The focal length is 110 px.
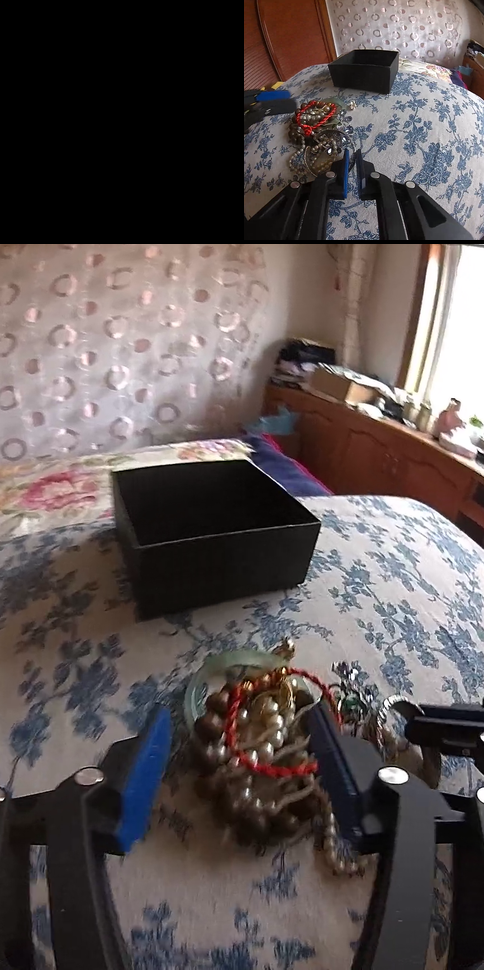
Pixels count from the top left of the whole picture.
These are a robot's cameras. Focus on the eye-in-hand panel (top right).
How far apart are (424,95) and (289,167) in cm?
26.5

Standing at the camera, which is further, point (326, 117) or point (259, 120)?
point (326, 117)

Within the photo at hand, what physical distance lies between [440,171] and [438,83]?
222 mm

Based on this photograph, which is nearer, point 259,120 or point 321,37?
point 259,120

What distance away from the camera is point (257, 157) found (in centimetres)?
12.8

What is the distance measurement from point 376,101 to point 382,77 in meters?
0.04

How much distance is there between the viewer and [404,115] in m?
0.17

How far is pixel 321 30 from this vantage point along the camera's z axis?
918 millimetres

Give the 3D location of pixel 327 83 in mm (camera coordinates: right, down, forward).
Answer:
(-89, -93, 264)

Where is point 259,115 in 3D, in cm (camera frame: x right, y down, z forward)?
(-10.5, -0.6, 8.0)

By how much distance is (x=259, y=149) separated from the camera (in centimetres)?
14.1

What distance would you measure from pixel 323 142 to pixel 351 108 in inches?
3.01

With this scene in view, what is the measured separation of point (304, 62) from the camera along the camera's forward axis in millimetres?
896

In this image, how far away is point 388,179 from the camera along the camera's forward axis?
7.2 centimetres

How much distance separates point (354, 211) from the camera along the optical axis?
0.09 meters

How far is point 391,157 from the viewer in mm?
127

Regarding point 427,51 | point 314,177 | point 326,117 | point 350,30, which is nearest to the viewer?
point 314,177
